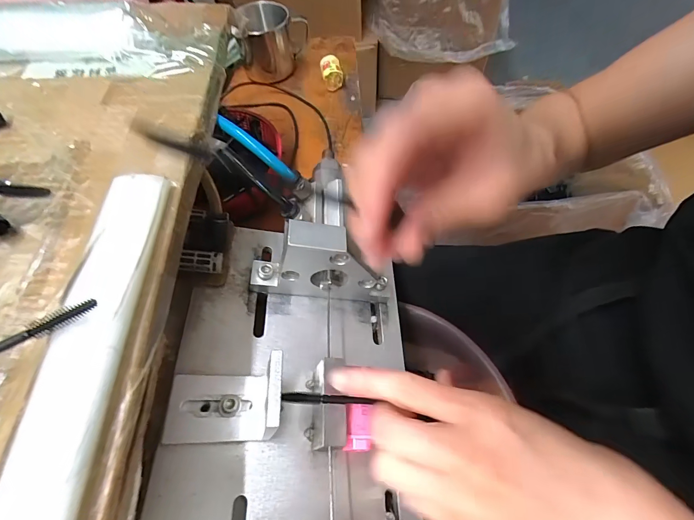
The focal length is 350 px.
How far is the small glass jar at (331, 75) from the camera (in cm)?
44.8
